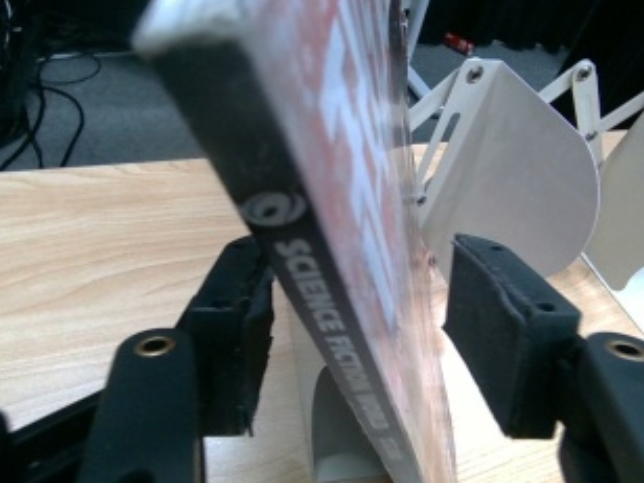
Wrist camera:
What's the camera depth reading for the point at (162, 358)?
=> 2.5 inches.
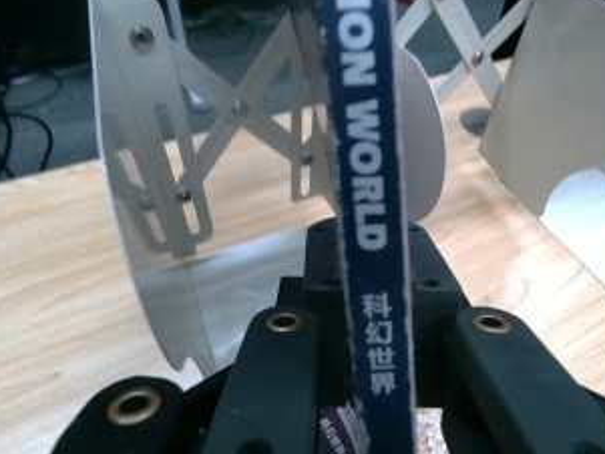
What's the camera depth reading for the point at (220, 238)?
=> 12.0 inches.
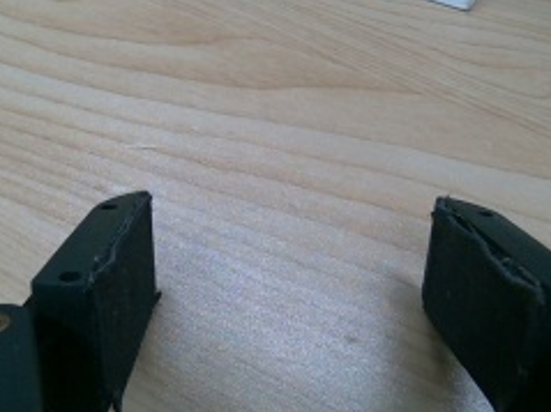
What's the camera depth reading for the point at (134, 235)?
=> 3.3 inches.
